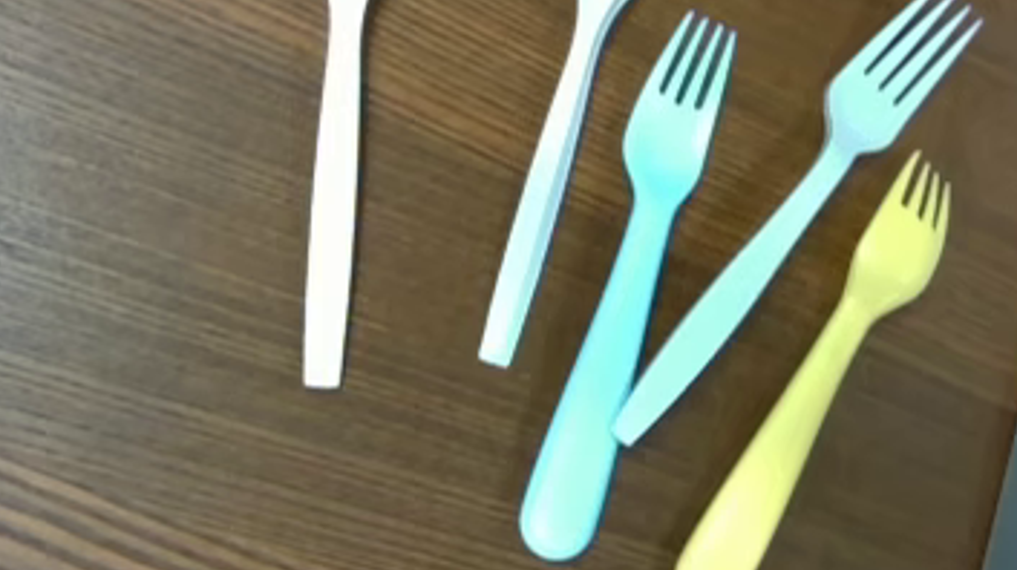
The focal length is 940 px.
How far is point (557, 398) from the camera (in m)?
0.264
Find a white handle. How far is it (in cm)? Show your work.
Position in the image: (338, 139)
Edge pixels: (322, 388), (346, 5)
Span in the image = √((346 - 322)² + (388 - 5)²) = 384 px
True span ≈ 10.2 cm
Distance = focal length · true span / span in the image = 940 · 10.2 / 384 = 25.0 cm
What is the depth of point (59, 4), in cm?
23.9
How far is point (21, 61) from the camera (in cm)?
23.5
